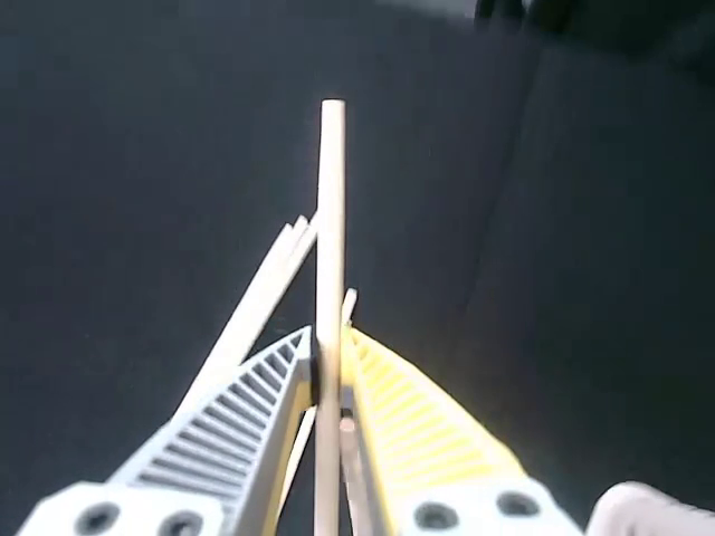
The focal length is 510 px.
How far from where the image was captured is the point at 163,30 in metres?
0.34

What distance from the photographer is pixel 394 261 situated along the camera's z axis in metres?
0.30

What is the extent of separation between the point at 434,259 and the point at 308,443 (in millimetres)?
125

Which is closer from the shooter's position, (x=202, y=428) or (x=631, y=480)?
(x=202, y=428)

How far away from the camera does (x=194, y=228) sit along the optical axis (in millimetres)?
308

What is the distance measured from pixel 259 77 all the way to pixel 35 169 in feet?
0.50

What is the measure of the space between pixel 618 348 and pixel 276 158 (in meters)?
0.23

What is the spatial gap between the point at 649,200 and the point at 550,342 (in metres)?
0.10

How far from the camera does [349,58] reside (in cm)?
32.9

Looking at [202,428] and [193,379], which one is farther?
[193,379]

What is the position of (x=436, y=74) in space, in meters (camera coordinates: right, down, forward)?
(0.058, -0.119, 0.324)

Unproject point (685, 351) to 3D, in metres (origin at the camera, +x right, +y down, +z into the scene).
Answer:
(0.185, 0.048, 0.277)

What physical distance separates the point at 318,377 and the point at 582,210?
0.23 m

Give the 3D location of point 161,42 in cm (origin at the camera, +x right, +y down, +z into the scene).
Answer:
(-12.2, -14.5, 33.8)

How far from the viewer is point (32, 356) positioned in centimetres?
29.3

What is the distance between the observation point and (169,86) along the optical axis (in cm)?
33.1

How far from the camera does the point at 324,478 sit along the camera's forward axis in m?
0.13

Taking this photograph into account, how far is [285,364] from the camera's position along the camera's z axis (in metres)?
0.12

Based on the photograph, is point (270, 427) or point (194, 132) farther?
point (194, 132)

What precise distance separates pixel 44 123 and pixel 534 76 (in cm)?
31.5

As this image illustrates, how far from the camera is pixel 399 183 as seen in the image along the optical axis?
309 millimetres
